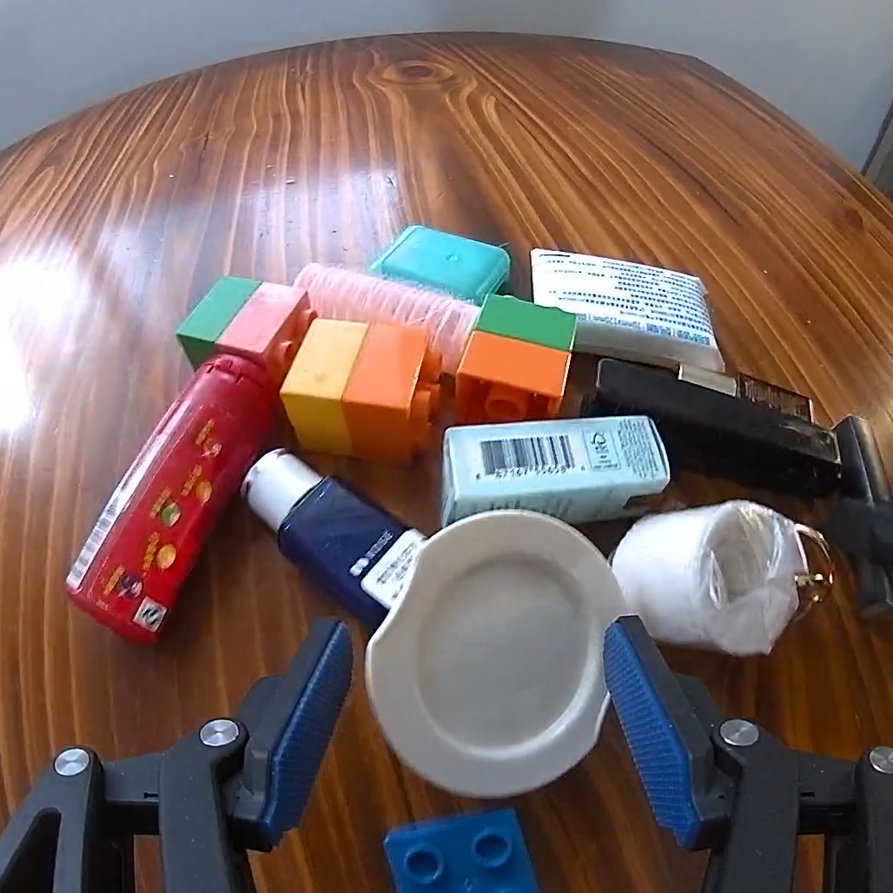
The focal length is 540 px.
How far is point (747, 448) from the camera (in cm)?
15.5
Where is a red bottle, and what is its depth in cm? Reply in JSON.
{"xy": [170, 485], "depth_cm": 13.4}
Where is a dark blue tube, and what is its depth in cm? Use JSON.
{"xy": [335, 532], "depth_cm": 13.6}
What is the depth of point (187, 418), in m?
0.142
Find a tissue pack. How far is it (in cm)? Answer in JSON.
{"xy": [626, 307], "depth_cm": 18.7}
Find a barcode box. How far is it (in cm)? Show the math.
Position in the image: (552, 467)
Edges: (440, 479), (669, 467)
Span in the image = √((669 - 440)² + (479 - 467)²) = 229 px
Actual span ≈ 6.6 cm
Distance = focal length · actual span / span in the image = 540 · 6.6 / 229 = 15.6 cm
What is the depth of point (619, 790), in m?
0.127
